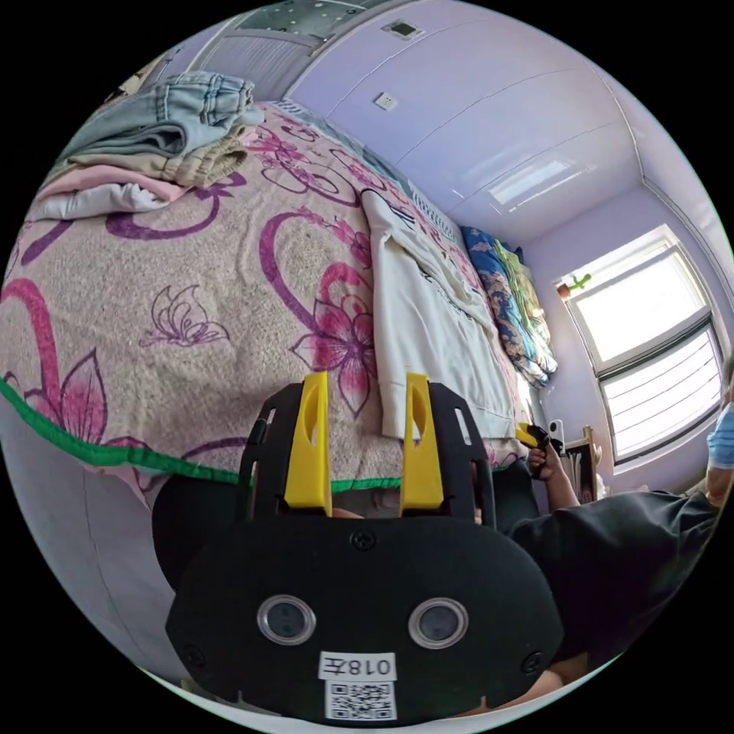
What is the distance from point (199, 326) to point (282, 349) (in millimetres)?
77

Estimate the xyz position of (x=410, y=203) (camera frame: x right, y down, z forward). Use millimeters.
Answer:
(179, -741, 758)

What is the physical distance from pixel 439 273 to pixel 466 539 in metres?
0.601

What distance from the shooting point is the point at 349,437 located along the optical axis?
21.9 centimetres

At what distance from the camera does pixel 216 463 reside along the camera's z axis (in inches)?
5.42

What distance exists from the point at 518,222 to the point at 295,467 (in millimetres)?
2286

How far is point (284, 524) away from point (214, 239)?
25.2cm

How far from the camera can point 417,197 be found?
3.303ft

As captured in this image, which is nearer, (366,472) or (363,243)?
(366,472)

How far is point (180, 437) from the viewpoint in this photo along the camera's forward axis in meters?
0.120

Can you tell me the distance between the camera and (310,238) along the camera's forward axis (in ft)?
0.839

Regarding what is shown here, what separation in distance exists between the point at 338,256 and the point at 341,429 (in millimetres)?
239

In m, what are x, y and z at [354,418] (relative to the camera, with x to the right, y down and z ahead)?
(-0.016, 0.048, 0.225)

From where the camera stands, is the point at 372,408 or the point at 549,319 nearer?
the point at 372,408

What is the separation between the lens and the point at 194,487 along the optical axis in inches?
5.00

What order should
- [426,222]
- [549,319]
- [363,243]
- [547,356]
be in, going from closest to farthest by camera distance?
[363,243]
[426,222]
[547,356]
[549,319]

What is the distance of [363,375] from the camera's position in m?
0.246

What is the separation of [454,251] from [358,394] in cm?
108.1

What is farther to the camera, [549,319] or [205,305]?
[549,319]

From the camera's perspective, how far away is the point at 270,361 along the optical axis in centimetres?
17.8

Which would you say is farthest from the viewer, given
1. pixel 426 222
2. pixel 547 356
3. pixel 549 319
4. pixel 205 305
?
pixel 549 319

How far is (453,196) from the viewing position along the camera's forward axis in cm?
122.7

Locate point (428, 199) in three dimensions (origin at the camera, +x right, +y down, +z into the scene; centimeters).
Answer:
(45.2, -131.9, 128.3)
